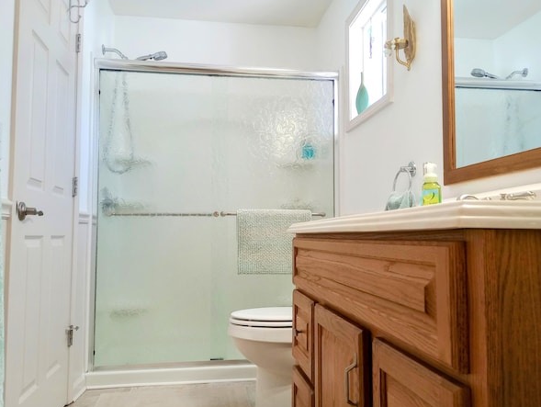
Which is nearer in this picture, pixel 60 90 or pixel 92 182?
pixel 60 90

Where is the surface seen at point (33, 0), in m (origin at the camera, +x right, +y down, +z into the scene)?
(-0.86, -0.74, 1.60)

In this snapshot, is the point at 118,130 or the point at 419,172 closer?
the point at 419,172

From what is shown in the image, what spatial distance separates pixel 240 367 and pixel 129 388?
1.96 feet

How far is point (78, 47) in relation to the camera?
7.09 feet

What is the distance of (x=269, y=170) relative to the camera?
2652 mm

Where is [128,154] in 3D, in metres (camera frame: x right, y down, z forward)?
(-0.82, -0.28, 2.52)

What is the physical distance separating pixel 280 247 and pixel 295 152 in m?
0.63

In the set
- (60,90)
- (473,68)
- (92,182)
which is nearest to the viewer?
(473,68)

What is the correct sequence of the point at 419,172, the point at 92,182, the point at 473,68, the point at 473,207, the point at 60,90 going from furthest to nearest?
the point at 92,182
the point at 60,90
the point at 419,172
the point at 473,68
the point at 473,207

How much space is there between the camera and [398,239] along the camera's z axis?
27.2 inches

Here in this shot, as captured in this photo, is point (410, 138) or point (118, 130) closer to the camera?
point (410, 138)

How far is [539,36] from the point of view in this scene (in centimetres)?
105

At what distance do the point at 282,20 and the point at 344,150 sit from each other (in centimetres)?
125

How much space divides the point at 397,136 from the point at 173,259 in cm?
147

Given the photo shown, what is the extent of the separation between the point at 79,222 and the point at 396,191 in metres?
1.57

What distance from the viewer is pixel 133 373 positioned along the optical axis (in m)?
2.37

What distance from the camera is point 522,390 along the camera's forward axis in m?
0.48

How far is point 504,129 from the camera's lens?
3.72ft

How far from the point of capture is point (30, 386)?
162 centimetres

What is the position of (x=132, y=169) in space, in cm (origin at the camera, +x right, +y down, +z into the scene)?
(-79, -20, 252)

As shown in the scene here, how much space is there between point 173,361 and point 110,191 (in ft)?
3.37

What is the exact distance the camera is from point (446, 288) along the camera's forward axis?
0.54 meters
